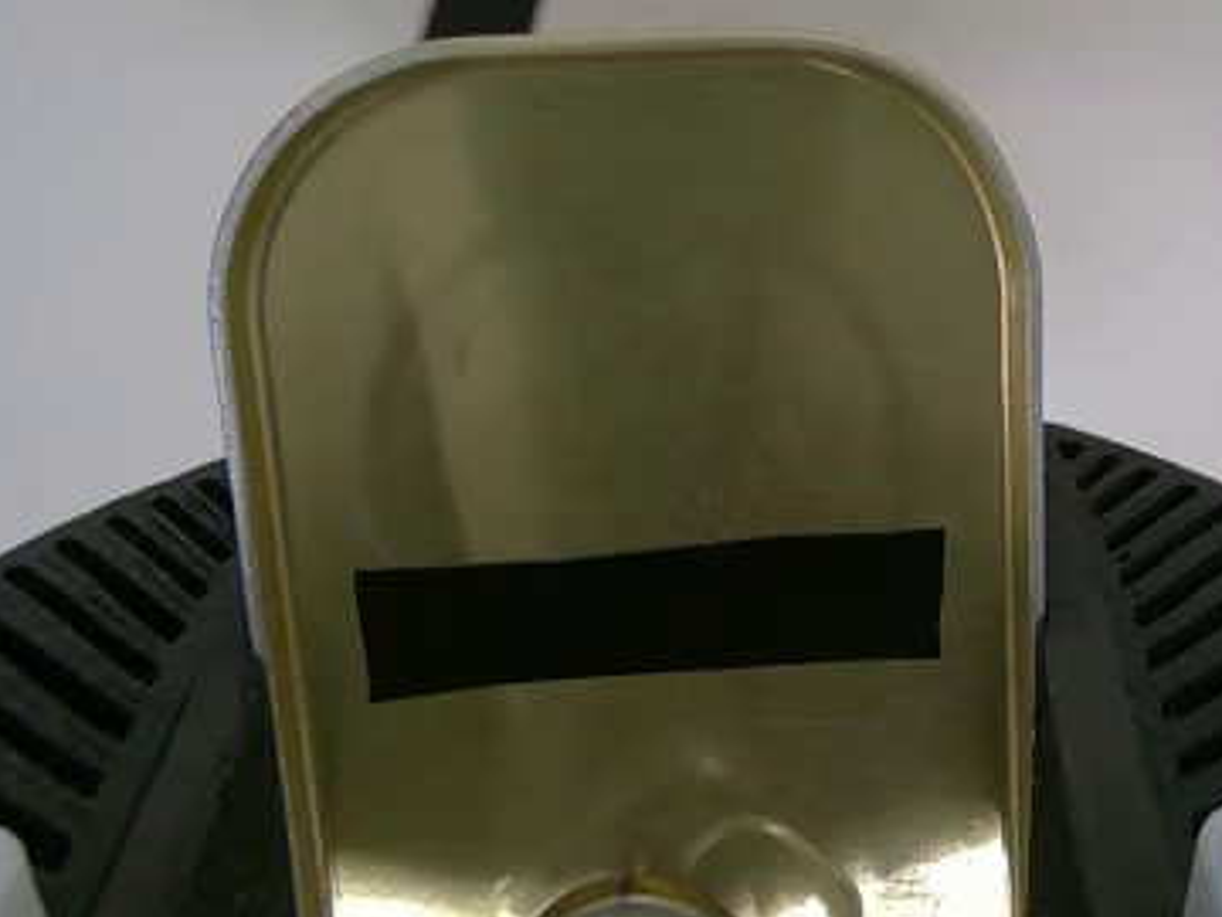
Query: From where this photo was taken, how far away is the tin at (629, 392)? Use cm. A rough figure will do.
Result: Approximately 9 centimeters
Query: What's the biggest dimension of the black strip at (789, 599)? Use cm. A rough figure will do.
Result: Approximately 4 centimeters
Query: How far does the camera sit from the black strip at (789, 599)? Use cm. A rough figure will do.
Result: Approximately 9 centimeters
